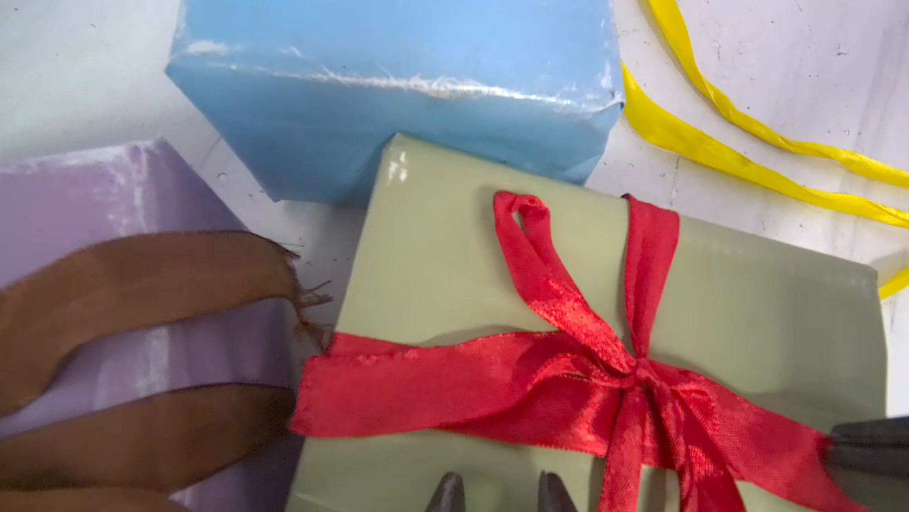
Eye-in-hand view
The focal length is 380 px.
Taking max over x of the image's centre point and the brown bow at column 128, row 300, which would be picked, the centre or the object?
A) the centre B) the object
A) the centre
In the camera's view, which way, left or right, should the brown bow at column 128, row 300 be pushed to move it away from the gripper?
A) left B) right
A) left
